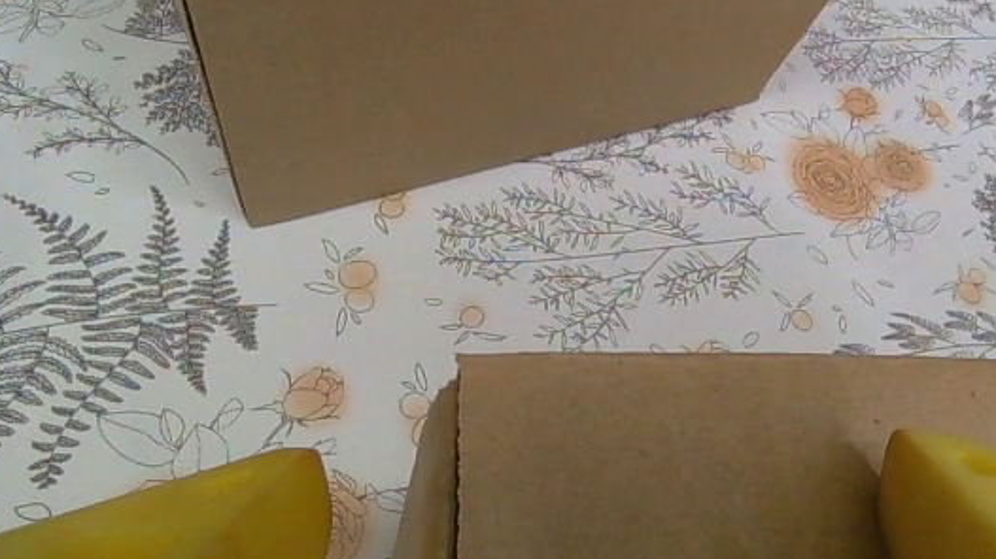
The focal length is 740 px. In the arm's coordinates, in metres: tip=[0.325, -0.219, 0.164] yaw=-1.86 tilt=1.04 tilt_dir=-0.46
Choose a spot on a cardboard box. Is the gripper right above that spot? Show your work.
Cardboard box: pixel (660, 508)
Going straight down, the gripper lands at: (598, 478)
Gap right in the picture ~ 0.007 m
Gap up in the picture ~ -0.004 m
Picture right, in the arm's axes = (cos(yaw), sin(yaw)) = (cos(-1.86), sin(-1.86)) = (-0.285, -0.958)
Picture up, in the arm's axes = (-sin(yaw), cos(yaw)) = (0.958, -0.285)
Move = gap right * picture right + gap up * picture up = 0.007 * (-0.285, -0.958) + (-0.004) * (0.958, -0.285) = (-0.006, -0.006) m
New position = tip + move = (0.325, -0.219) + (-0.006, -0.006) = (0.319, -0.225) m
Length of the move = sqrt((-0.006)**2 + (-0.006)**2) = 0.008 m
Lined up (within 0.02 m)? 0.008 < 0.02, so yes
